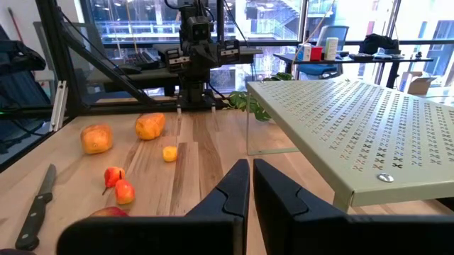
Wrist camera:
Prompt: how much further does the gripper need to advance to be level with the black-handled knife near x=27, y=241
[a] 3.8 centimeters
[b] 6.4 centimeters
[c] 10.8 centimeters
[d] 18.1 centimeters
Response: [c]

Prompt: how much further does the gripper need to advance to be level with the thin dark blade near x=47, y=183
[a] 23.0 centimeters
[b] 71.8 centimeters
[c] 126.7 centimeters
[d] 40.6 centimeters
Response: [a]

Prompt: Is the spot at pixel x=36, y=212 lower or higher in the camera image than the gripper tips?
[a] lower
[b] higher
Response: [a]

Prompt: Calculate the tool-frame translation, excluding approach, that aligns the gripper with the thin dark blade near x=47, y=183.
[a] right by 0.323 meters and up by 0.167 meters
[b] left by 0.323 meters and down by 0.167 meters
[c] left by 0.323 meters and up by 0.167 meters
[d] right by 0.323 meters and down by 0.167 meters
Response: [b]

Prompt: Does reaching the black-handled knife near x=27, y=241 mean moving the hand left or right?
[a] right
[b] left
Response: [b]

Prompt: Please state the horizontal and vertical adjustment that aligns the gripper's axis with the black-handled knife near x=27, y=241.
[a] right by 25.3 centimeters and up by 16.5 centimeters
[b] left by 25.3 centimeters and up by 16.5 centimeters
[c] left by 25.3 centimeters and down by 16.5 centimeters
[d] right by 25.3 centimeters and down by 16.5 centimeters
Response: [c]

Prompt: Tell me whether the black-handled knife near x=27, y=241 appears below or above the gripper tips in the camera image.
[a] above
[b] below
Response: [b]

